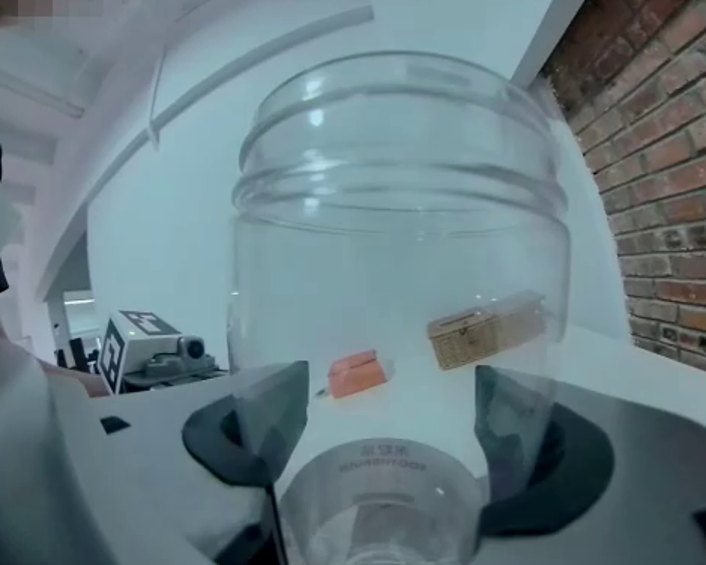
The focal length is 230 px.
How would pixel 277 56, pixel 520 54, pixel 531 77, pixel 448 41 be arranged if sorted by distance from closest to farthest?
pixel 520 54 → pixel 531 77 → pixel 448 41 → pixel 277 56

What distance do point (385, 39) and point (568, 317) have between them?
114.0 centimetres

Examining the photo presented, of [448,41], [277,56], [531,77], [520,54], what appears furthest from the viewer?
[277,56]

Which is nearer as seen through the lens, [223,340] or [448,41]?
[448,41]

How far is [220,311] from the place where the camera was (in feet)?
2.665

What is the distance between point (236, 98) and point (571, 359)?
4.497 feet

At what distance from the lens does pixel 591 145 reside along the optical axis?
30.4 centimetres

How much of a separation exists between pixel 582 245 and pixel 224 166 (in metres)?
1.197

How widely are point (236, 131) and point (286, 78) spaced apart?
28.6cm

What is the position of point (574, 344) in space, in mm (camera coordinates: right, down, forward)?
(455, 153, 343)

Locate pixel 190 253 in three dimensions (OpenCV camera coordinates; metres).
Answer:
(-0.652, -0.097, 0.825)

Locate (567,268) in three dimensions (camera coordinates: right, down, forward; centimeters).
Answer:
(52.5, -1.7, 41.4)

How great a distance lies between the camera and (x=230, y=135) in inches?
29.49

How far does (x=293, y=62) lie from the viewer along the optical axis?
2.188ft

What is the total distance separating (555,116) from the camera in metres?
0.359

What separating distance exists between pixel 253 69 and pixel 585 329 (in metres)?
1.467

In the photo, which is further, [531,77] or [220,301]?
[220,301]

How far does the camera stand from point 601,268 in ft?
1.253

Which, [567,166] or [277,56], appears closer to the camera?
[567,166]

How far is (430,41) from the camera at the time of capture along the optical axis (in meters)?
0.470

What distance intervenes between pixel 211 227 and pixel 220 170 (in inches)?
8.74

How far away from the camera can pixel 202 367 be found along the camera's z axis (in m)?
0.221

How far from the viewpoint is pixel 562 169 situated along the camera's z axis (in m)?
0.383
